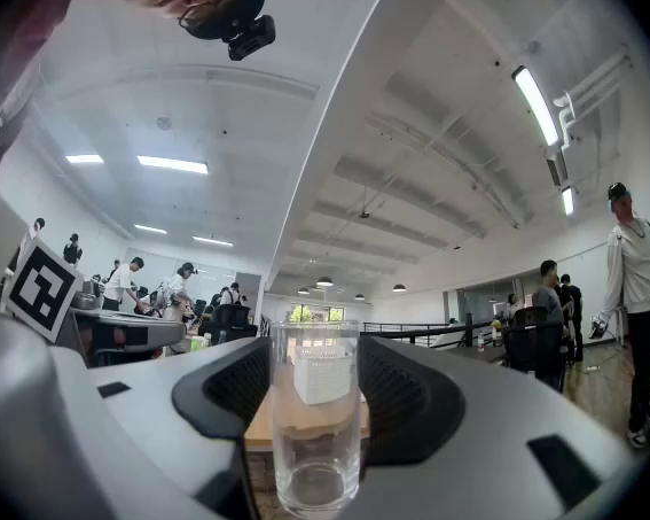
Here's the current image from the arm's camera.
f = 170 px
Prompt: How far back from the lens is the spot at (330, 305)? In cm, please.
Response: 681.5cm

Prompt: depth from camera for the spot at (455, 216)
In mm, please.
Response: 3800mm

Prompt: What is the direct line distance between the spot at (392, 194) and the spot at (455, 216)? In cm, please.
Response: 210.4cm

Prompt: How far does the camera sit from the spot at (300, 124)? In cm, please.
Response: 212.0cm

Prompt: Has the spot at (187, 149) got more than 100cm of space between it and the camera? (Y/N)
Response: Y

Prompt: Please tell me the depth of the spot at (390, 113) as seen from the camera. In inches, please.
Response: 66.3in

